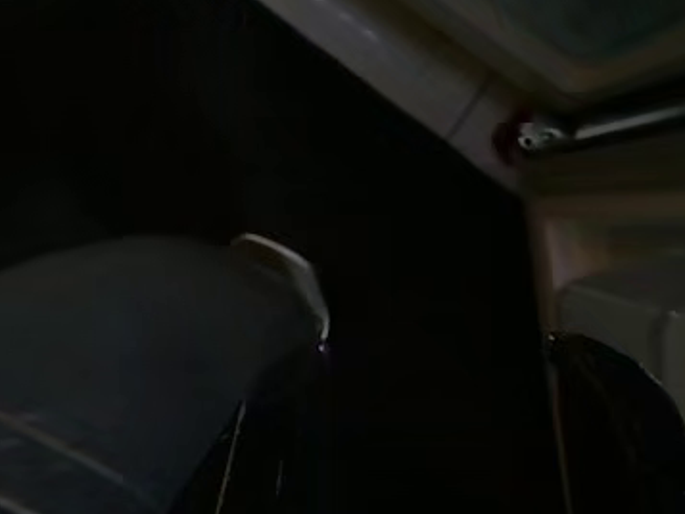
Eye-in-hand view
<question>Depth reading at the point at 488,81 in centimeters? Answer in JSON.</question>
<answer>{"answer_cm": 65.3}</answer>
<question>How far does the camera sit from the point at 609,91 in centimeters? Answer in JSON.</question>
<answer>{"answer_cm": 54.8}</answer>
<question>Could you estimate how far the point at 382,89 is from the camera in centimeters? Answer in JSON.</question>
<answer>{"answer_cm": 65.8}</answer>
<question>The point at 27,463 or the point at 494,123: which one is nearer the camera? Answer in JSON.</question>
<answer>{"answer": "point at 27,463"}</answer>
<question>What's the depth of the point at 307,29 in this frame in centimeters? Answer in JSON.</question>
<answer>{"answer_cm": 64.2}</answer>
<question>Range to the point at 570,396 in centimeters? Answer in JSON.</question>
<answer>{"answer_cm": 9.9}</answer>
